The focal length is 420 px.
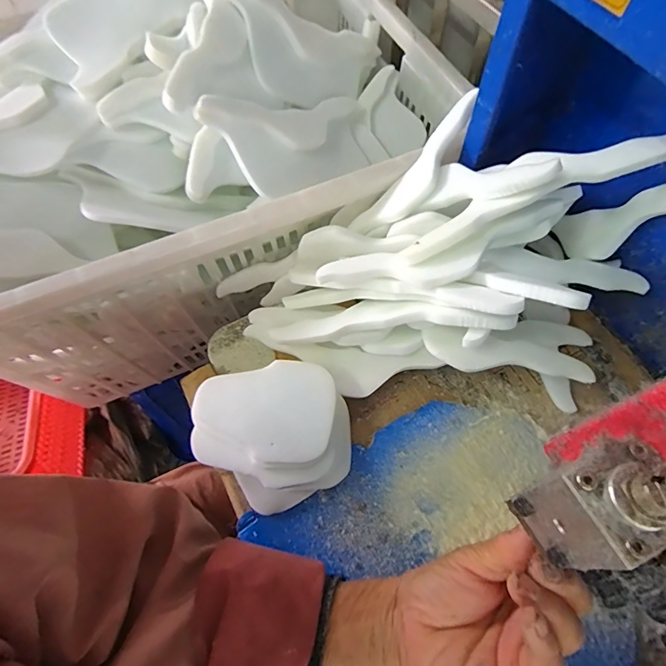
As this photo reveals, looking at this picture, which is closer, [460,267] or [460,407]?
[460,267]

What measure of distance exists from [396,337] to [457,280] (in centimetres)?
10.0

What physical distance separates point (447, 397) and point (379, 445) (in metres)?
0.098

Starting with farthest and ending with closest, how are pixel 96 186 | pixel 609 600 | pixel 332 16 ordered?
pixel 332 16 → pixel 96 186 → pixel 609 600

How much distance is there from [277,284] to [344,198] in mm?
148

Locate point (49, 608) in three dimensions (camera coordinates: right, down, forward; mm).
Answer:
(-156, 152, 234)

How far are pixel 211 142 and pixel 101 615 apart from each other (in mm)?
489

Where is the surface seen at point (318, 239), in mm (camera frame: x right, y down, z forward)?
(-17, -110, 498)

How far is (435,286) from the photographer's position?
42.1 cm

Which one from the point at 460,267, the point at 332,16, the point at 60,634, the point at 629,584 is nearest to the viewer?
the point at 629,584

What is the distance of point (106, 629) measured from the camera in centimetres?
26.0

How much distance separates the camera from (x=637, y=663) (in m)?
0.373

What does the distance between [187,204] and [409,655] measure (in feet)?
1.718

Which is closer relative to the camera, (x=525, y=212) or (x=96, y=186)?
(x=525, y=212)

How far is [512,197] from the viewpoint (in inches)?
16.09

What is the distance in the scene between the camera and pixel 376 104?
659mm

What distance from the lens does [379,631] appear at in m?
0.270

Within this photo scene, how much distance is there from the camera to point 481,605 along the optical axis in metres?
0.249

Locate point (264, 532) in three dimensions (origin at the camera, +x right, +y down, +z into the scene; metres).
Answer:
(-0.070, 0.204, 0.434)

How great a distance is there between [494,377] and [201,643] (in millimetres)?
387

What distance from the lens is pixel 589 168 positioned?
383mm

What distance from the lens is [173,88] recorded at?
490 mm

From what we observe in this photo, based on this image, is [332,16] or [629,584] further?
[332,16]
